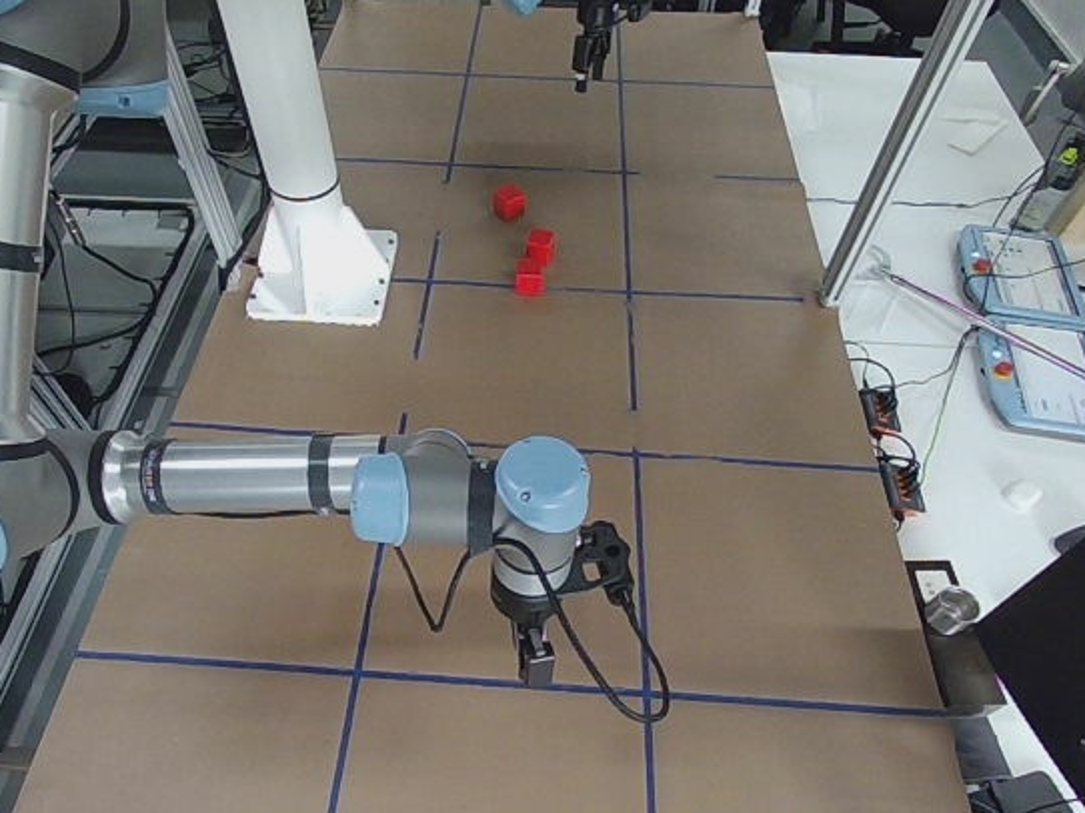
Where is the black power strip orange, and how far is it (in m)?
(879, 405), 1.385 m
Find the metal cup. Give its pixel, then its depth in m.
(947, 613), 1.084 m
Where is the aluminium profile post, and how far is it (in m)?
(955, 29), 1.020 m
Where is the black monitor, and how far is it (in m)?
(1061, 647), 0.861 m
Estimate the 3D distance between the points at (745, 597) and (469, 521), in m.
0.64
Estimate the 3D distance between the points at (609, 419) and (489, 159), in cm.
80.0
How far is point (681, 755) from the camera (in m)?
0.96
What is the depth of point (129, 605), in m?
1.08
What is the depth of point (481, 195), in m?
1.64
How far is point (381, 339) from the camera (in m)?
1.39
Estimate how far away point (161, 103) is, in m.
0.69
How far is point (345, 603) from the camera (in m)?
1.08
